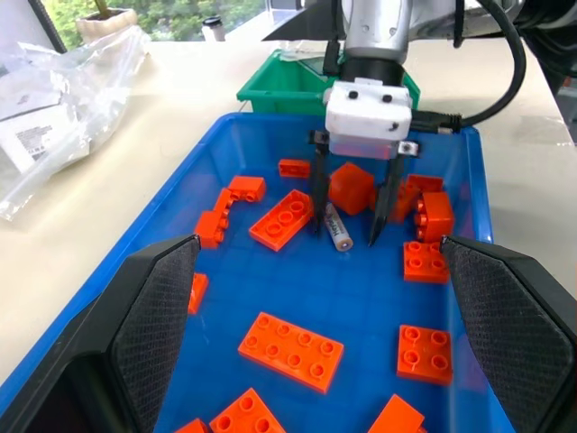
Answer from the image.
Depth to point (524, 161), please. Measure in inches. about 13.7 inches
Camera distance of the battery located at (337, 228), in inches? about 11.0 inches
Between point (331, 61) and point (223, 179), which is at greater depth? point (223, 179)
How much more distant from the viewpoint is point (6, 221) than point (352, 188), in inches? about 3.5 inches
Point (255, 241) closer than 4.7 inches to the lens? no
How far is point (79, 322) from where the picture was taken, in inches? about 2.4 inches
